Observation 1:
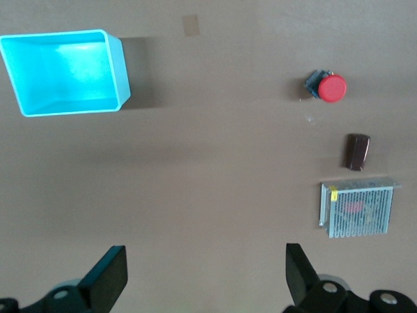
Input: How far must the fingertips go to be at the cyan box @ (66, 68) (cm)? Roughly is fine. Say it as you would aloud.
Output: Forty-one centimetres
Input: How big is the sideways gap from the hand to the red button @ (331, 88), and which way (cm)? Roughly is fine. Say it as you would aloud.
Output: Right: sixteen centimetres
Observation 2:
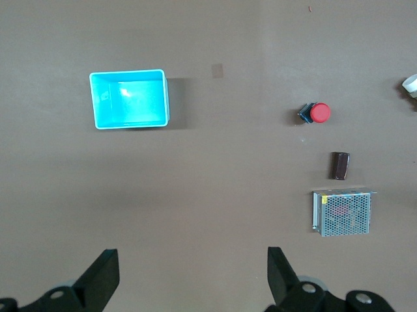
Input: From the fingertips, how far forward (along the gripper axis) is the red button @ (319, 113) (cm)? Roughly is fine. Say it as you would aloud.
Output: Thirty-three centimetres
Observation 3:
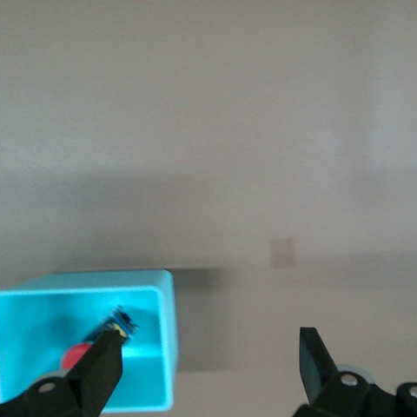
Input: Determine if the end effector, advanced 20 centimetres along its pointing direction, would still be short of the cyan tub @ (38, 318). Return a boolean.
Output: False
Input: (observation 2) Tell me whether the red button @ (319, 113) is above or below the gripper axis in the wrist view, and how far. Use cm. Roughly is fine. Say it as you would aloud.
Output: Up: twelve centimetres
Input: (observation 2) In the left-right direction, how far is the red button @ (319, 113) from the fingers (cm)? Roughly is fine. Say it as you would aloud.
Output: Right: twenty-two centimetres
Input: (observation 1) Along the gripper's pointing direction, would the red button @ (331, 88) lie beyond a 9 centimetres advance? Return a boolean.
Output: True
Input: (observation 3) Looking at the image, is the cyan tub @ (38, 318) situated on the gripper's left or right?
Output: Left
